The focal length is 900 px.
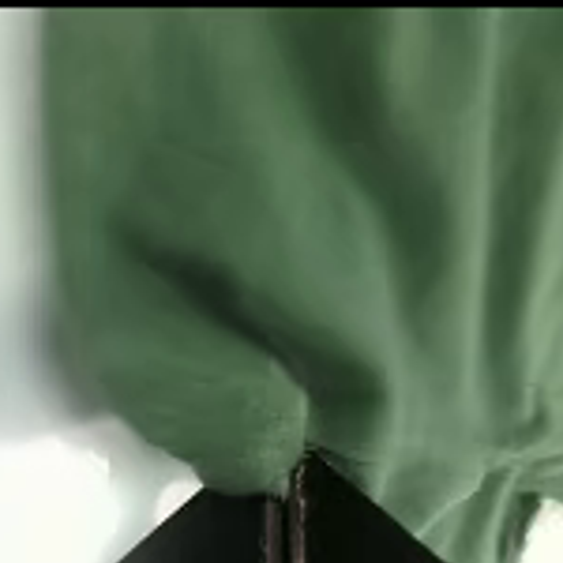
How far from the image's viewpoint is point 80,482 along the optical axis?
0.539 feet

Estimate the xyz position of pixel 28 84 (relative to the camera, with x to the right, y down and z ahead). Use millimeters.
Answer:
(-35, -27, 126)

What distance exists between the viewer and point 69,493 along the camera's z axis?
0.164m

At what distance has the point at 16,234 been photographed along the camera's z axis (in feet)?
0.441

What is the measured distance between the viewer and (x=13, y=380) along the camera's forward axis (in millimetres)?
145

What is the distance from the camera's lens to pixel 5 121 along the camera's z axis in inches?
4.96

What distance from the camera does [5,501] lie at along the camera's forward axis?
0.154 metres

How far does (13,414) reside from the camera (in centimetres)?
14.8

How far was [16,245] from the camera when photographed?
135 mm

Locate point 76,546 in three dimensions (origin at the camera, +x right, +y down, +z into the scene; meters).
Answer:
(-0.039, 0.051, 0.171)

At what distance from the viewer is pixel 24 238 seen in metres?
0.136
